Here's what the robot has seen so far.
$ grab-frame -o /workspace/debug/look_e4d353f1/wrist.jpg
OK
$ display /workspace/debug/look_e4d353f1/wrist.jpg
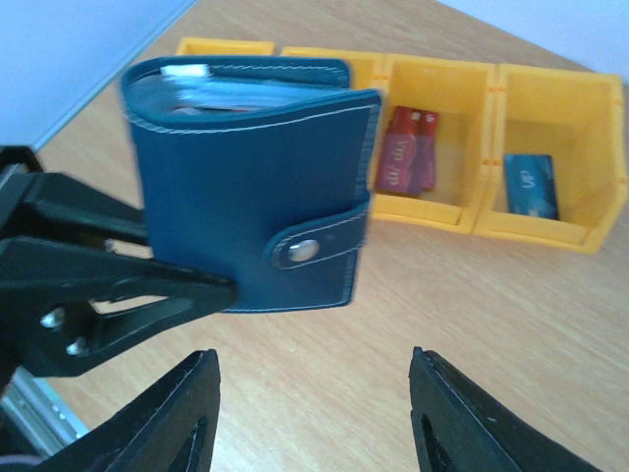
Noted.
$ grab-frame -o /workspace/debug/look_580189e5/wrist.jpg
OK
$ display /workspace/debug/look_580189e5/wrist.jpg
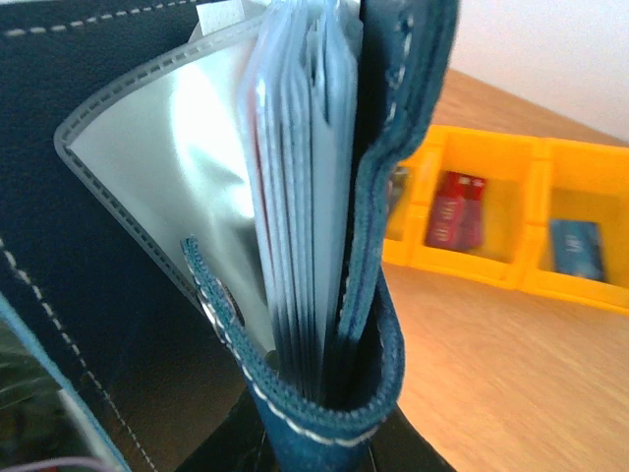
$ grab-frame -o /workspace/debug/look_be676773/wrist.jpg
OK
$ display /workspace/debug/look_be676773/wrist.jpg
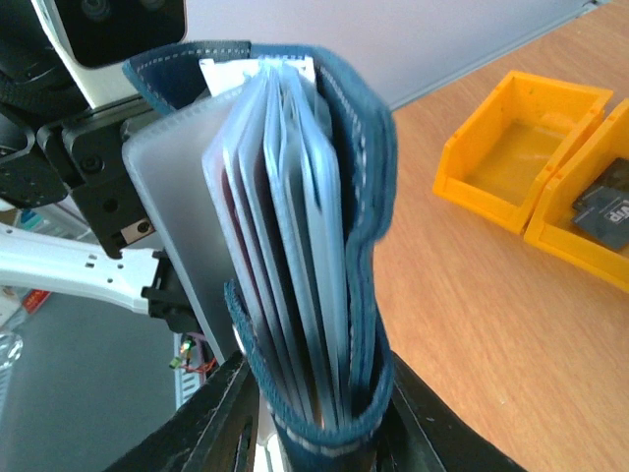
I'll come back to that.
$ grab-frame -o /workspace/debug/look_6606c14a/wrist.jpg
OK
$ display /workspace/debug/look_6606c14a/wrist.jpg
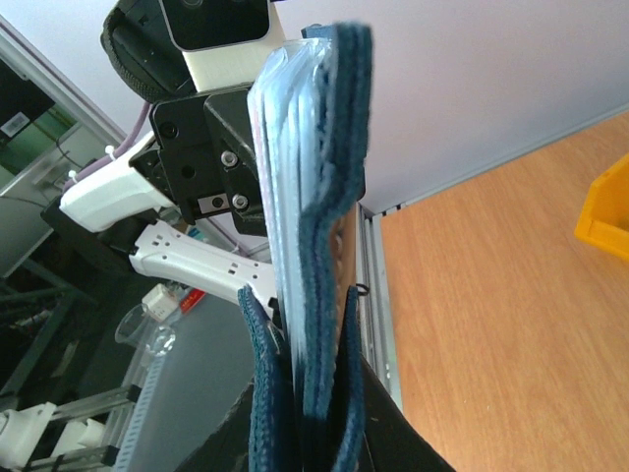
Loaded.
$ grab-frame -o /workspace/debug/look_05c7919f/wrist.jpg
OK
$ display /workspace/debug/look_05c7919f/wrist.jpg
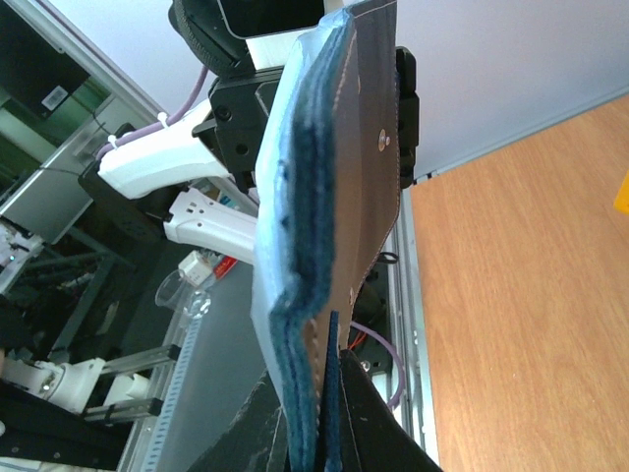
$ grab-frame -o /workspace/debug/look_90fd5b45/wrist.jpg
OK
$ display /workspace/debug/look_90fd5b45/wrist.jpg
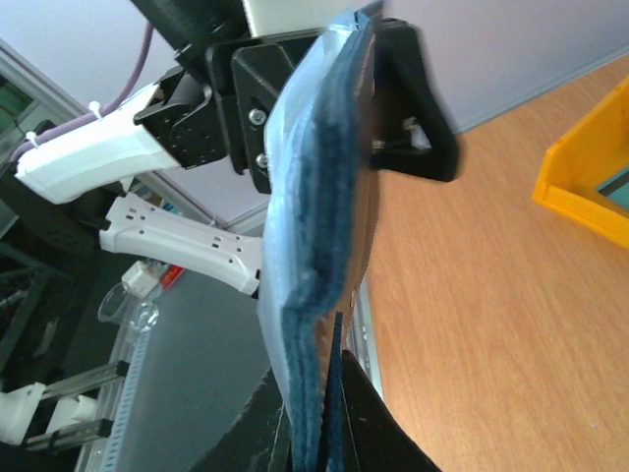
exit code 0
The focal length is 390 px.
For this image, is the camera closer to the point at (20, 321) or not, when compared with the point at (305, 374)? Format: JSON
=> {"estimate": false}
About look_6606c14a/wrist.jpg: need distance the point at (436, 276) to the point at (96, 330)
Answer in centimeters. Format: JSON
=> {"estimate_cm": 336.3}
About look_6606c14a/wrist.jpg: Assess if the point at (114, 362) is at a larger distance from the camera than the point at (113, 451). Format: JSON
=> {"estimate": true}
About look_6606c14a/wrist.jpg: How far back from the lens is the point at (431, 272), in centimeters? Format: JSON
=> {"estimate_cm": 56.5}
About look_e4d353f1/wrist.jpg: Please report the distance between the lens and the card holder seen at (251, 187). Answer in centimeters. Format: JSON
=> {"estimate_cm": 11.7}
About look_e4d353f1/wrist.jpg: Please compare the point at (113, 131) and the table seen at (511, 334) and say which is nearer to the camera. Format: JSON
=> {"estimate": "table seen at (511, 334)"}
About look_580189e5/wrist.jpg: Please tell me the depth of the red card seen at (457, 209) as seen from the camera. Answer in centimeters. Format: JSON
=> {"estimate_cm": 50.3}
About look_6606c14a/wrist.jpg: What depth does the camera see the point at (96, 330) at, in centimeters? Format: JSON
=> {"estimate_cm": 318.1}
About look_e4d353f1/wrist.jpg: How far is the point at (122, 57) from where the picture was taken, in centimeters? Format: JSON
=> {"estimate_cm": 61.5}
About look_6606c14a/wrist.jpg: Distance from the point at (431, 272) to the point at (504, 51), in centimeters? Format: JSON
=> {"estimate_cm": 34.7}
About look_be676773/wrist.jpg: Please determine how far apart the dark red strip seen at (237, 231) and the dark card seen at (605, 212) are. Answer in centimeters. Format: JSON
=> {"estimate_cm": 48.4}
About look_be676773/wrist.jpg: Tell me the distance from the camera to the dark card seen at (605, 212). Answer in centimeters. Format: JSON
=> {"estimate_cm": 41.9}
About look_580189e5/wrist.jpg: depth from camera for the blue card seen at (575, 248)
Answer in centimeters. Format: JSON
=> {"estimate_cm": 45.5}
